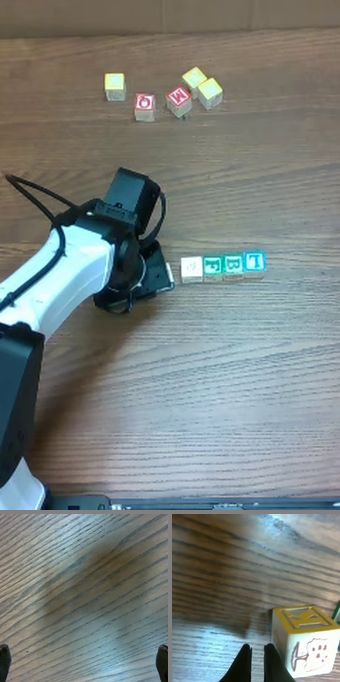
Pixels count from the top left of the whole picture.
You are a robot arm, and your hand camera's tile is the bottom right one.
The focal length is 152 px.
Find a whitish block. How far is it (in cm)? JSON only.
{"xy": [306, 640], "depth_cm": 7.7}
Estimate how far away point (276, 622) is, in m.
0.093
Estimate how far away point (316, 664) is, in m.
0.082
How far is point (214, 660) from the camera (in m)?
0.108
